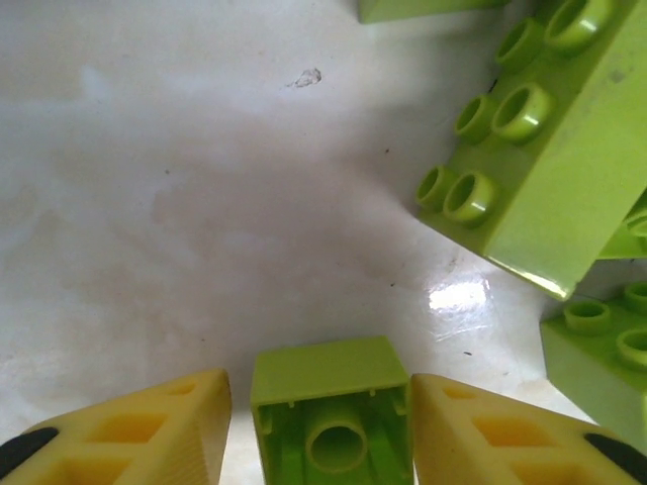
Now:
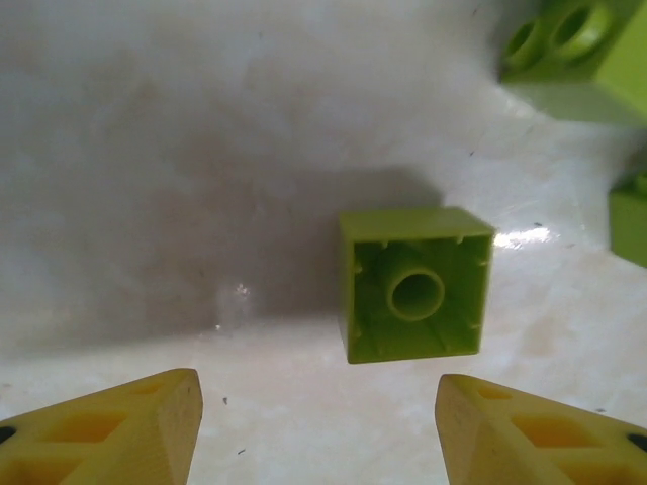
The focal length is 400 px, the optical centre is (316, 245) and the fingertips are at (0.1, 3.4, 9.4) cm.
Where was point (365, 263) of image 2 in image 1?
[279, 416]
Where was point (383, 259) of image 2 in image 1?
[301, 407]
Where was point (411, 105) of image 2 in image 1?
[326, 238]
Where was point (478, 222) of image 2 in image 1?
[396, 368]
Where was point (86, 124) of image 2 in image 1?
out of view
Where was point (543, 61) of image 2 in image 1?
[445, 214]
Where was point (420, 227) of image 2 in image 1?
[330, 382]
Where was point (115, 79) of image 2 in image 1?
[18, 209]
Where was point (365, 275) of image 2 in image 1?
[283, 426]
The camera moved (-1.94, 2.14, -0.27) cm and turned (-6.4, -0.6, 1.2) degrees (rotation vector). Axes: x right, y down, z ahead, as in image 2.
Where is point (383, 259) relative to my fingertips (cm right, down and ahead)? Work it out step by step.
Match in image 1: (301, 407)
Lens distortion: small
With the camera's turn undone = (301, 407) rotated by (6.4, 0.6, -1.2) degrees = (308, 357)
Shift in y = 357 - 259 = 98 px
Pixels from centre = 357 - 245 = 112 px
Depth = (focal length * move down - pixels from centre * move ahead) / shift = (400 * 2.14 - 112 * (-0.27)) / 98 = (856 - (-30.24)) / 98 = 886.24 / 98 = 9.0 cm
Right of the camera = (x - centre x) * depth / focal length = (383 - 316) * 9.0 / 400 = 1.5 cm
Down from the camera = (y - centre y) * depth / focal length = (259 - 245) * 9.0 / 400 = 0.3 cm
Offset = (right, down, depth) - fingertips = (1.5, 0.3, 9.0) - (0.1, 3.4, 9.4) = (1.4, -3.1, -0.4) cm
Would the fingertips close on that exact spot? no
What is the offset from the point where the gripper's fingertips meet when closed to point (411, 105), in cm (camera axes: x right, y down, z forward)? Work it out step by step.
Match in image 1: (326, 238)
Lens distortion: small
With the camera's turn undone = (326, 238) rotated by (6.4, 0.6, -1.2) degrees = (330, 193)
Shift in y = 193 - 105 = 88 px
Pixels from centre = 193 - 245 = -52 px
Depth = (focal length * move down - pixels from centre * move ahead) / shift = (400 * 2.14 - (-52) * (-0.27)) / 88 = (856 - 14.04) / 88 = 841.96 / 88 = 9.6 cm
Right of the camera = (x - centre x) * depth / focal length = (411 - 316) * 9.6 / 400 = 2.3 cm
Down from the camera = (y - centre y) * depth / focal length = (105 - 245) * 9.6 / 400 = -3.4 cm
Offset = (right, down, depth) - fingertips = (2.3, -3.4, 9.6) - (0.1, 3.4, 9.4) = (2.2, -6.8, 0.2) cm
Would the fingertips close on that exact spot? no
